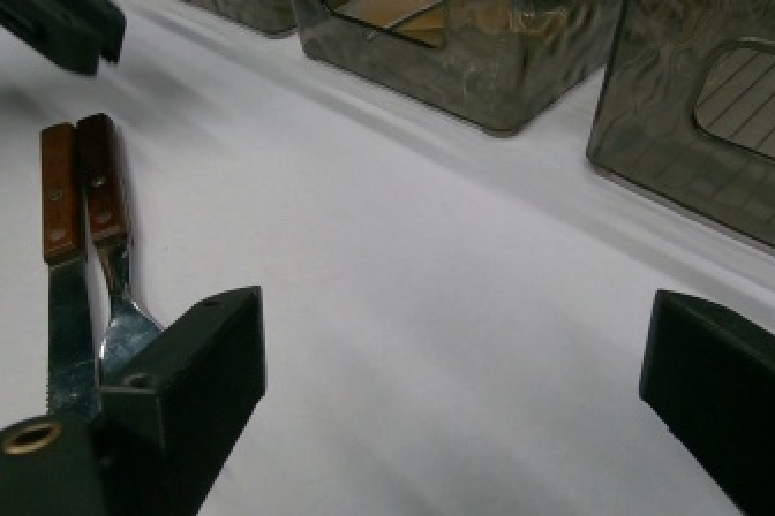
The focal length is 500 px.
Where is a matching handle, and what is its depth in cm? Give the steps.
Location: (58, 137)
Edges: (42, 194), (81, 194)
Size in the image = 81 - 42 = 39 px
Real size: about 1.7 cm
Depth = focal length * real size / size in the image = 500 * 1.7 / 39 = 21.8 cm
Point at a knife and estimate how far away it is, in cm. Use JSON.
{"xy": [72, 378], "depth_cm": 15.7}
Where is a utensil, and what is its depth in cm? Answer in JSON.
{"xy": [132, 328], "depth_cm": 17.0}
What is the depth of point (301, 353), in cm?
16.1
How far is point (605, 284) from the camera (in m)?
0.17
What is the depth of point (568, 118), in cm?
23.0
